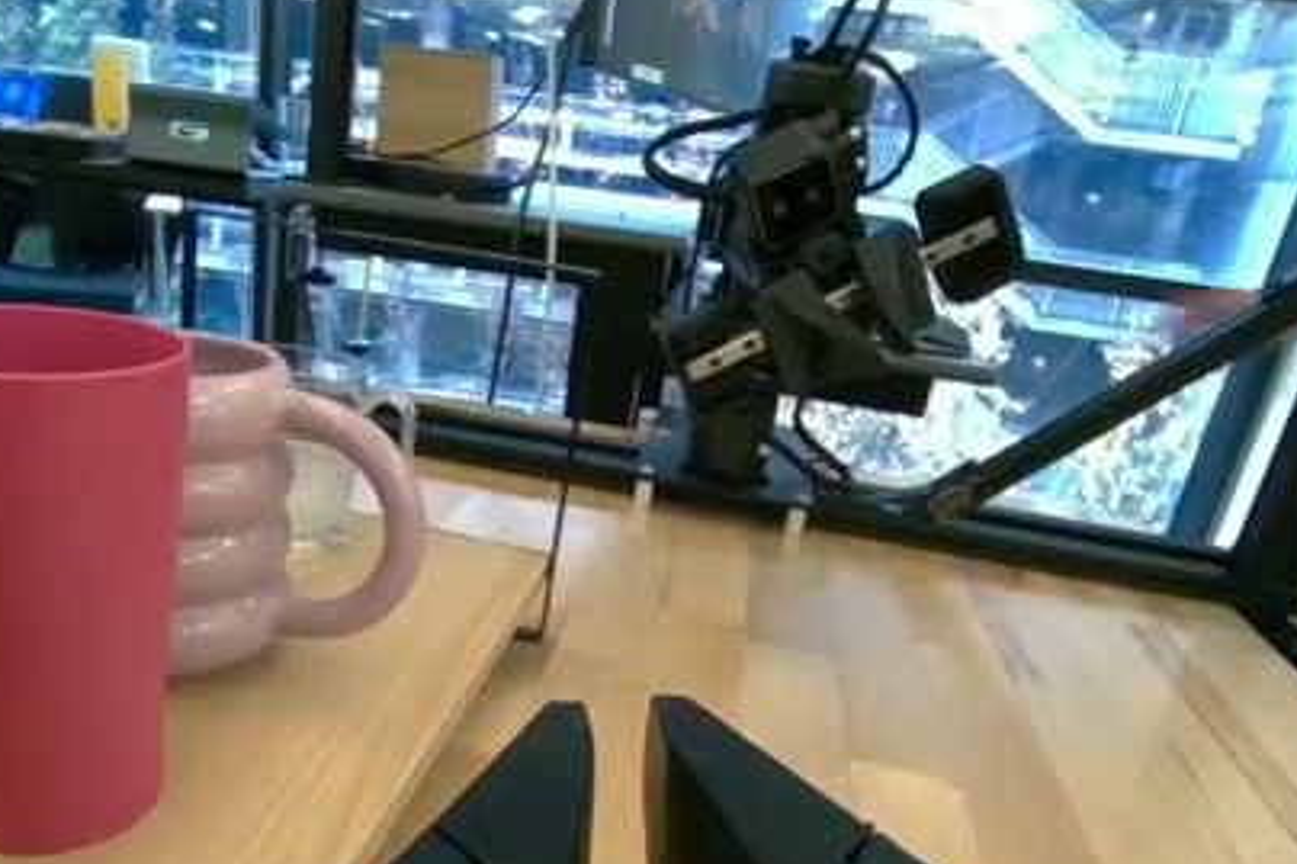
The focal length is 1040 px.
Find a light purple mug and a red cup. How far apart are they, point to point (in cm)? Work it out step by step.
Light purple mug: pixel (248, 409), depth ≈ 31.8 cm
Red cup: pixel (27, 399), depth ≈ 21.2 cm
Difference across the image ≈ 2.2 cm
Depth difference = 31.8 - 21.2 = 10.6 cm
Distance = sqrt(difference across the image^2 + depth difference^2) = sqrt(2.2^2 + 10.6^2) = 10.8 cm
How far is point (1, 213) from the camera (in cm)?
225.2
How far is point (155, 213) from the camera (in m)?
2.254
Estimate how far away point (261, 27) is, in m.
2.774
